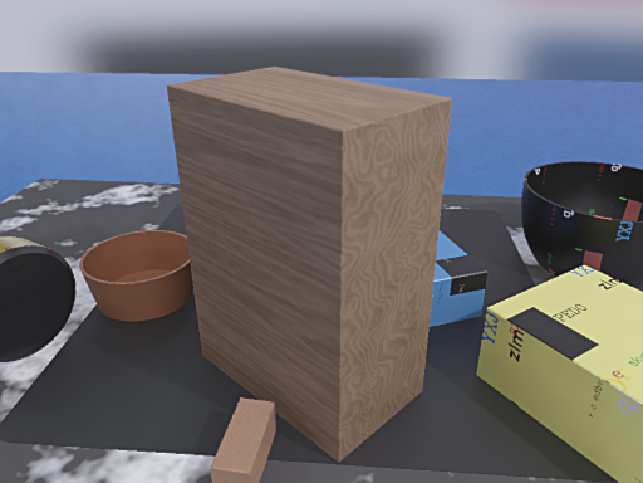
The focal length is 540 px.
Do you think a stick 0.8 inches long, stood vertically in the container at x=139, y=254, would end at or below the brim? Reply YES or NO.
YES
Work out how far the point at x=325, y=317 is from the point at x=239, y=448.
around 3.5 inches
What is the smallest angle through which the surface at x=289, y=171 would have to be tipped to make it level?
around 90°
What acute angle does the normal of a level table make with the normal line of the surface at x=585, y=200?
around 75°
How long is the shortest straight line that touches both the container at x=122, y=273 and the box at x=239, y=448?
around 5.4 inches
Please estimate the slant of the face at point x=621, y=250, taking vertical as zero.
around 7°
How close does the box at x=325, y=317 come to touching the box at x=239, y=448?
around 0.3 inches
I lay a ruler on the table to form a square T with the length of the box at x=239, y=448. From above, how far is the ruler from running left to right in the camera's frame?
around 10°
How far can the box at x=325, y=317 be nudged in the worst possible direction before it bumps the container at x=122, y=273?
around 2.3 inches
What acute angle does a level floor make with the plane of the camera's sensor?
around 63°
